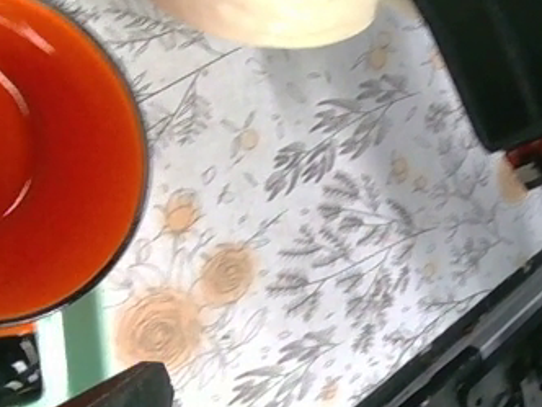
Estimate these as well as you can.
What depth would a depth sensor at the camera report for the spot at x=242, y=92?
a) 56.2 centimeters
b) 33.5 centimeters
b
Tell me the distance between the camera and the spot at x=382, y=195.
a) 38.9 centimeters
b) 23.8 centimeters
a
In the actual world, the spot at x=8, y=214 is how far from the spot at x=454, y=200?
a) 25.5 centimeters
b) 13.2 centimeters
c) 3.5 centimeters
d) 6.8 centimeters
a
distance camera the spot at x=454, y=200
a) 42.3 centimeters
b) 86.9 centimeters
a
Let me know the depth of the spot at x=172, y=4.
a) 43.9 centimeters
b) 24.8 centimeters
b
